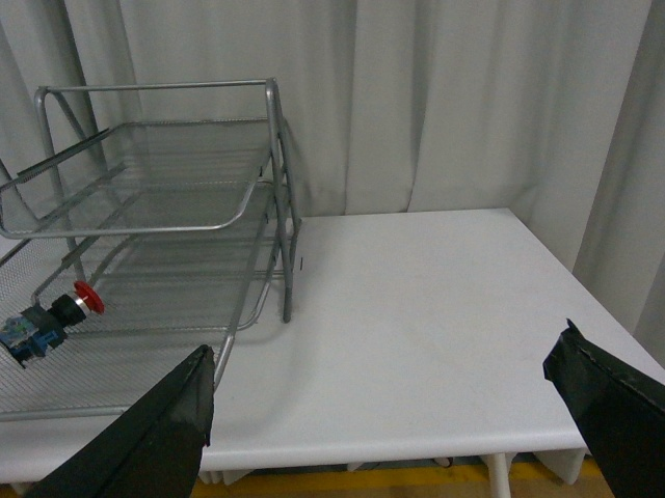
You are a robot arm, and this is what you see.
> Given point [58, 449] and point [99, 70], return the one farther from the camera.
Point [99, 70].
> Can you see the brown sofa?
No.
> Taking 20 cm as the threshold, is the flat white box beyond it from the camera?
Not visible.
